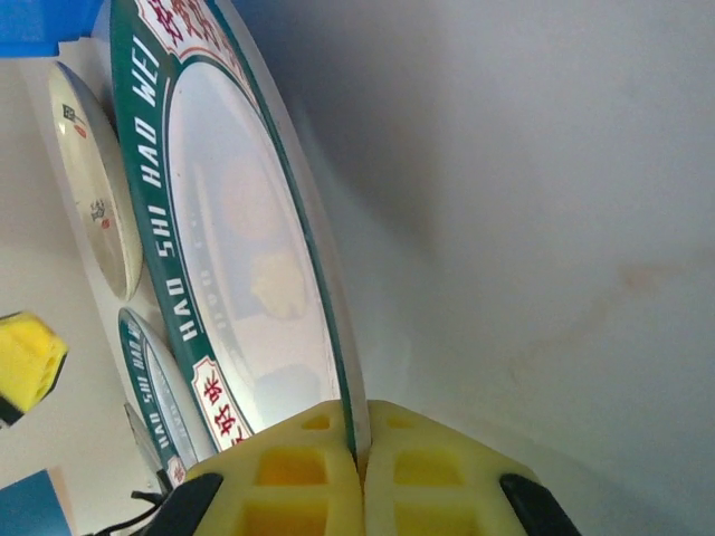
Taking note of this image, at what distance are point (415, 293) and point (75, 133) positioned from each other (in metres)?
0.321

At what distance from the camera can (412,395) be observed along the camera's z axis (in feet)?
0.336

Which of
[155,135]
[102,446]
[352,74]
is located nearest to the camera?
[352,74]

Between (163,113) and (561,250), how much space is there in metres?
0.154

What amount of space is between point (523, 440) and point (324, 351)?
6.2cm

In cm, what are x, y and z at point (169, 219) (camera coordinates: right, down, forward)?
(-8.3, -2.2, 19.6)

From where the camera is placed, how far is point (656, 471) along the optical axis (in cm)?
6.3

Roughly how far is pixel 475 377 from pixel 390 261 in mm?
30

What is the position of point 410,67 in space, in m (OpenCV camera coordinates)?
(0.010, -0.035, 0.077)

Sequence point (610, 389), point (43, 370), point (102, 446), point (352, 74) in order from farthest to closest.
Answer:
point (102, 446) > point (43, 370) > point (352, 74) > point (610, 389)

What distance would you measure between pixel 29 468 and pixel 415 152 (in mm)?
808

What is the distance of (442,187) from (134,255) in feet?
0.709

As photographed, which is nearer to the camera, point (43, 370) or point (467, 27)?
point (467, 27)

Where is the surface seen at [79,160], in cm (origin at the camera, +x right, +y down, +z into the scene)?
(-20.5, -8.0, 32.3)

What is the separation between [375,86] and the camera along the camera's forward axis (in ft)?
0.278

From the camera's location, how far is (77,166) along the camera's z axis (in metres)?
0.326

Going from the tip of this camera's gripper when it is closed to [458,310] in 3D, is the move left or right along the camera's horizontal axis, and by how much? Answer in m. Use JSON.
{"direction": "right", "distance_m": 0.018}

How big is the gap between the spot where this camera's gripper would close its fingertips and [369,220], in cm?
4.4

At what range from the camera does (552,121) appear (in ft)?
0.198

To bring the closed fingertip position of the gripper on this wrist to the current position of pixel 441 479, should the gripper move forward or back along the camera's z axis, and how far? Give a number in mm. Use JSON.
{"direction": "back", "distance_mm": 24}

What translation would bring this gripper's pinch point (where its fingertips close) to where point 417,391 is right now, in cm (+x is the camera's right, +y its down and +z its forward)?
(1.3, -0.5, 0.7)

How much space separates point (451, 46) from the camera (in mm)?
69

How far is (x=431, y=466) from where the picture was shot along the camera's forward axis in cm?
7.1

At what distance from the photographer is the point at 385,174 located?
0.293 ft

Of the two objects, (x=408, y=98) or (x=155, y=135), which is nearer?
(x=408, y=98)

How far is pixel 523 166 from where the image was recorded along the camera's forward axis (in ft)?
0.215
